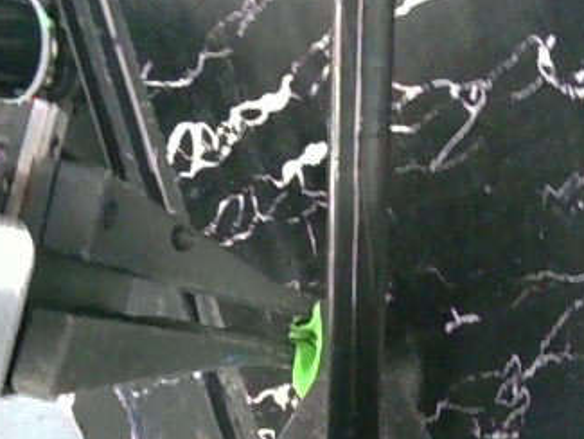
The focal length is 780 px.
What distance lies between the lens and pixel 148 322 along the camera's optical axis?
0.230 meters

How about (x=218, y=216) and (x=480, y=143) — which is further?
(x=218, y=216)

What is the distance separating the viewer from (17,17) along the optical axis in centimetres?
44.6

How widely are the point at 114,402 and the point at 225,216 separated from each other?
146 millimetres

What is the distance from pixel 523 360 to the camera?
11.63 inches

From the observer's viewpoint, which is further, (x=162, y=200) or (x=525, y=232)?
(x=162, y=200)

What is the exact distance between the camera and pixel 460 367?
1.027 ft

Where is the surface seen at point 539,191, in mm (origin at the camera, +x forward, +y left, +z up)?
(289, -94, 10)

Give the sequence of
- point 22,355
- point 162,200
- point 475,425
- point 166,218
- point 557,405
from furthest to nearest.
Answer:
point 162,200, point 475,425, point 557,405, point 166,218, point 22,355

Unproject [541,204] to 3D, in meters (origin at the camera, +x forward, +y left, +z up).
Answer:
(0.288, -0.094, 0.006)

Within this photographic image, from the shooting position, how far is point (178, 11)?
0.410 meters

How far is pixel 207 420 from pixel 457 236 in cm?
18.4

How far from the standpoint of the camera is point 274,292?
0.849ft

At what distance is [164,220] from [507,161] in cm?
13.9

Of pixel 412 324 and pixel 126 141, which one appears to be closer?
pixel 412 324

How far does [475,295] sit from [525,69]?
0.089m

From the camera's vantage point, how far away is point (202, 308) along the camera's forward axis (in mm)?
255

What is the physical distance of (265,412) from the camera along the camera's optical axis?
1.272 feet

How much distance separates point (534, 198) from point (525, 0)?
0.073 metres

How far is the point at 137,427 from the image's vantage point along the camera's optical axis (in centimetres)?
45.2

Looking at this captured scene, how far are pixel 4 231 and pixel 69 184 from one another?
0.049 m

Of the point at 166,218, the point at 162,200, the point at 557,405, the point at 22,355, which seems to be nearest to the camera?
the point at 22,355

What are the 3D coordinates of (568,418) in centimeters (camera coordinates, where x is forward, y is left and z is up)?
(28.4, -10.6, -7.6)
